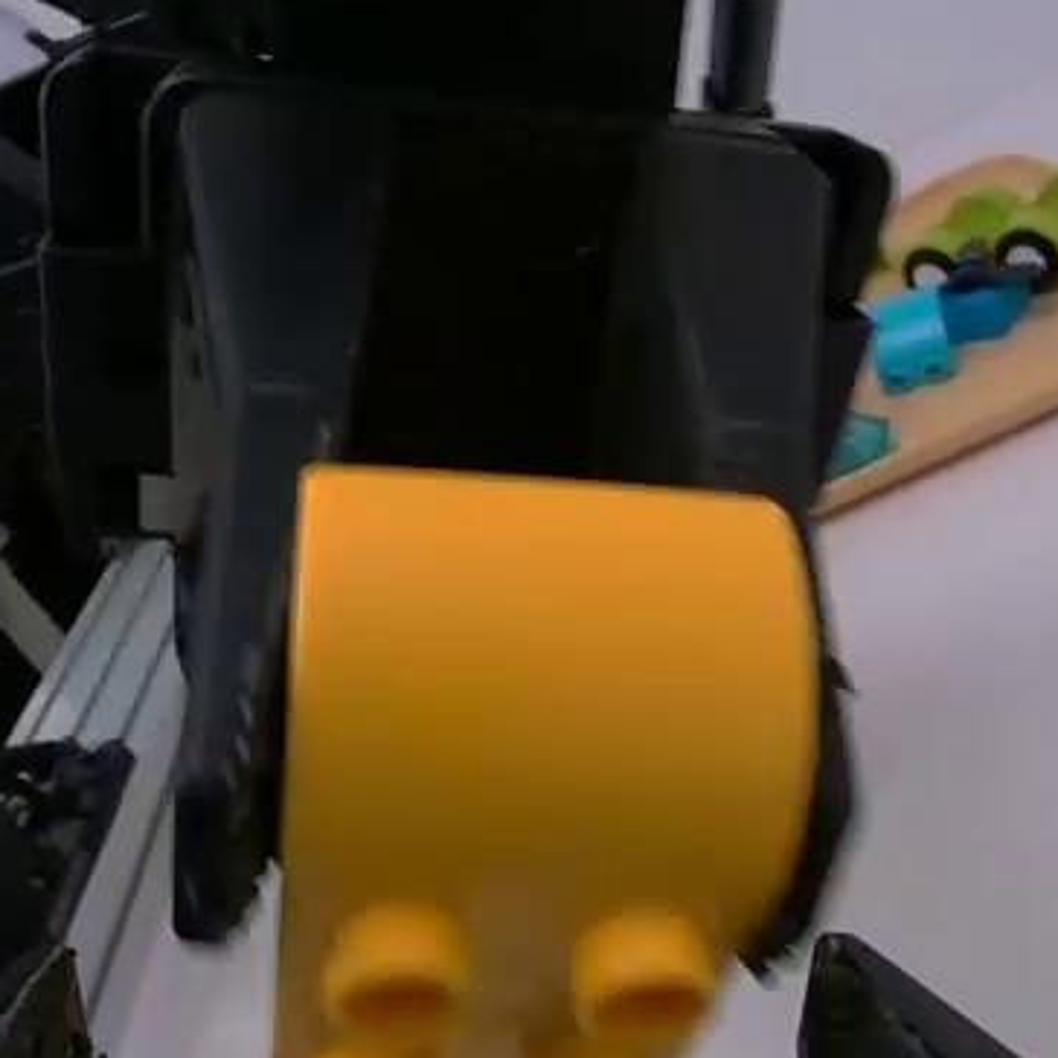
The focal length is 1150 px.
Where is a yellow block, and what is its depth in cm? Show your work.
Position in the image: (556, 681)
Edges: (286, 802), (803, 825)
Apparent size = sqrt((803 - 286)^2 + (825 - 802)^2) = 518 px
True size: about 3.1 cm
Distance = focal length * true size / apparent size = 1150 * 3.1 / 518 = 6.9 cm
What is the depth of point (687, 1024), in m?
0.07
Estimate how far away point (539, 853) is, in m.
0.07
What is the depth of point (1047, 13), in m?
0.71
